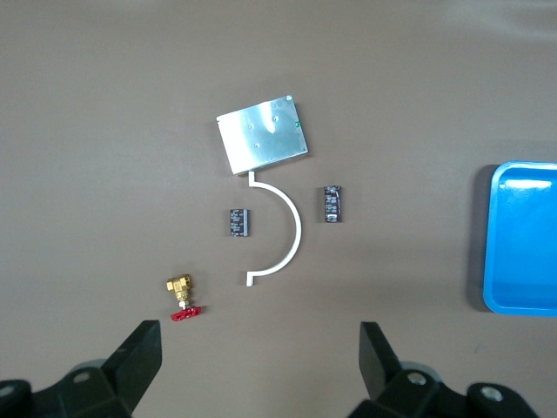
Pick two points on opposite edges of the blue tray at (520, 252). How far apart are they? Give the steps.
True span ≈ 26.1 cm
Endpoints: (520, 161), (520, 313)
Apparent span = 313 - 161 = 152 px
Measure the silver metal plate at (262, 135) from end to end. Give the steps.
True span ≈ 12.9 cm
Endpoints: (224, 146), (299, 124)
Apparent span = √((299 - 224)² + (146 - 124)²) = 78 px
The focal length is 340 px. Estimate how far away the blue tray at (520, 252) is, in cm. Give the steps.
Distance from the camera = focal length × true span / apparent span = 340 × 26.1 / 152 = 58.4 cm
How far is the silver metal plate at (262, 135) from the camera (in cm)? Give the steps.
Distance from the camera = focal length × true span / apparent span = 340 × 12.9 / 78 = 56.2 cm
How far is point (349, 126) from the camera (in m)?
0.595
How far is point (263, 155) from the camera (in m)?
0.558
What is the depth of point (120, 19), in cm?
58.8
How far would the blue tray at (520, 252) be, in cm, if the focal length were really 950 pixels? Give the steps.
Distance from the camera = focal length × true span / apparent span = 950 × 26.1 / 152 = 163.1 cm
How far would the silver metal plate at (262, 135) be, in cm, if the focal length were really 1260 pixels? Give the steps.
Distance from the camera = focal length × true span / apparent span = 1260 × 12.9 / 78 = 208.4 cm
